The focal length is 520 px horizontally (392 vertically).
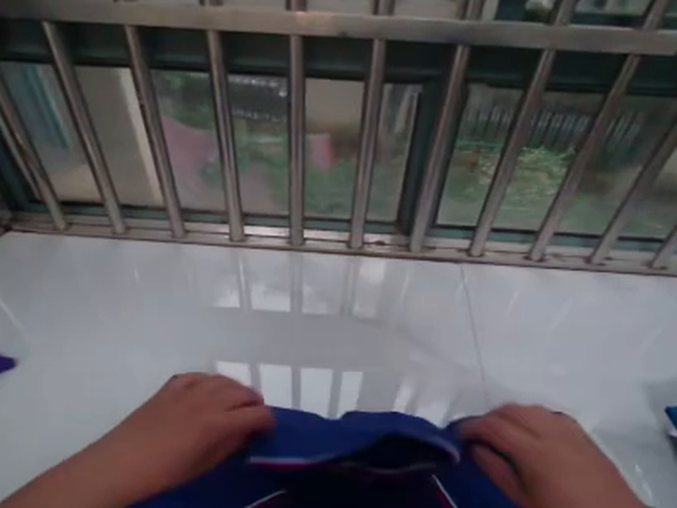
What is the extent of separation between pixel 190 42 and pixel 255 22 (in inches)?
5.55

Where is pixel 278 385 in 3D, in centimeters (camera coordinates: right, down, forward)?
(-15.0, 43.1, 124.3)

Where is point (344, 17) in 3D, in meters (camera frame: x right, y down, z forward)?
(0.007, -0.351, 0.617)

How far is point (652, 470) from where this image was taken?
536 mm

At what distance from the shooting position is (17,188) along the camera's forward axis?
92.1 cm

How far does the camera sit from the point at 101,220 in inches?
35.70

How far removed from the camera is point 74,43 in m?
0.745

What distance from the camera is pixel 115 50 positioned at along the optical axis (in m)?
0.759

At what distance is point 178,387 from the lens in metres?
0.444

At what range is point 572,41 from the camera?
627mm

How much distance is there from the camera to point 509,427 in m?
0.392

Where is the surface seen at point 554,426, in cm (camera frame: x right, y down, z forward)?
(17.2, 18.2, 39.5)

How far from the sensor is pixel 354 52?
72.6 cm

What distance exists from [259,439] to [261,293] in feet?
1.827
